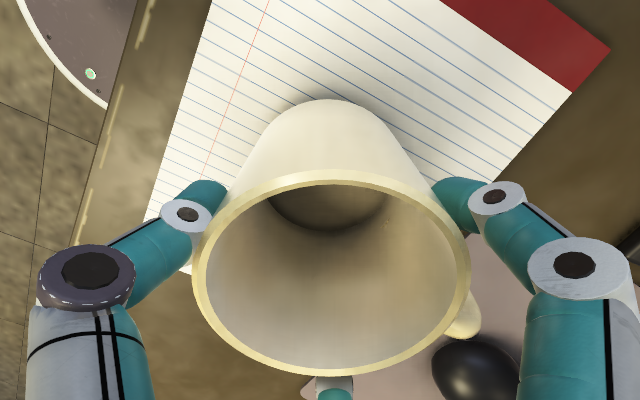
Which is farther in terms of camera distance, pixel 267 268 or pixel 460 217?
pixel 267 268

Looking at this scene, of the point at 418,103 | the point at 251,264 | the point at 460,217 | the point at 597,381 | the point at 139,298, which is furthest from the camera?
the point at 418,103

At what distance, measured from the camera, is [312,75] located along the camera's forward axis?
0.16 metres

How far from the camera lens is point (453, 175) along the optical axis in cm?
18.0

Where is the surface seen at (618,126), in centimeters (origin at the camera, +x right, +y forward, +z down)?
(16.0, 17.1, -3.9)

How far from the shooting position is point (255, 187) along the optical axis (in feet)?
0.26

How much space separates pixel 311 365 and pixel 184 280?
0.491ft

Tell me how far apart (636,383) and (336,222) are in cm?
14.2

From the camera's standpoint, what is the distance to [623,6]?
145 millimetres

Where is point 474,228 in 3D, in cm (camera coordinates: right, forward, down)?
(4.3, 8.9, 0.8)

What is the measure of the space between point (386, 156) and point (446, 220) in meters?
0.02

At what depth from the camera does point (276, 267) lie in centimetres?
14.6

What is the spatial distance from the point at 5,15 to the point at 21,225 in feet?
2.24

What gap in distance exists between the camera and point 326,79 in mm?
156

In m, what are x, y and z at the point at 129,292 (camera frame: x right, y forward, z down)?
(-0.037, 0.062, 0.018)

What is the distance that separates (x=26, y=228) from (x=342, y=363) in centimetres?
144.7

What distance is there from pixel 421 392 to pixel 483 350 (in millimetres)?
84

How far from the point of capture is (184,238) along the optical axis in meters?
0.08

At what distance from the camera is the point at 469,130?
0.549ft

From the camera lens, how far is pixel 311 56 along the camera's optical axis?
151 millimetres

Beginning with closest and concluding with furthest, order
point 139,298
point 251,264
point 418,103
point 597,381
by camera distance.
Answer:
1. point 597,381
2. point 139,298
3. point 251,264
4. point 418,103

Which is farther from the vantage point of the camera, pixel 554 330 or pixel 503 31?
pixel 503 31

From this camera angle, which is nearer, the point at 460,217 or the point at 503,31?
the point at 460,217
